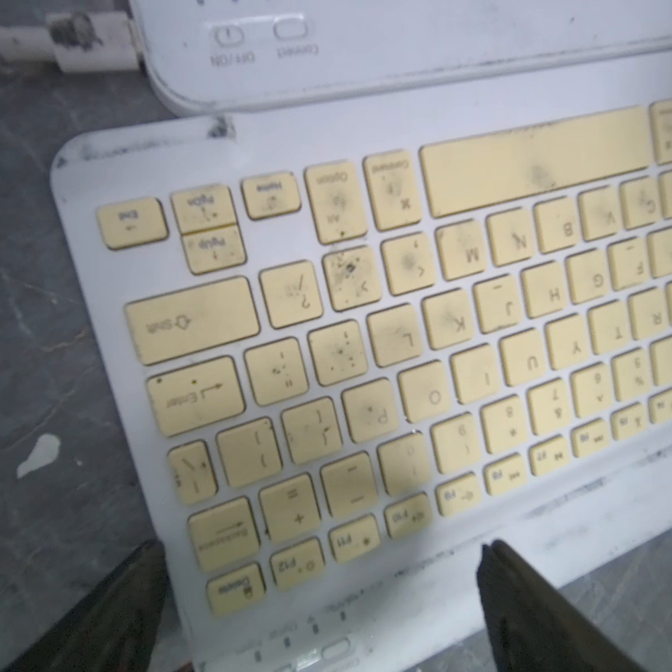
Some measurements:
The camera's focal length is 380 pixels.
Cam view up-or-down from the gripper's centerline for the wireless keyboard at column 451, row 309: up
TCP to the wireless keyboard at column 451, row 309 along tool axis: 3.8 centimeters
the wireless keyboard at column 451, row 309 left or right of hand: right
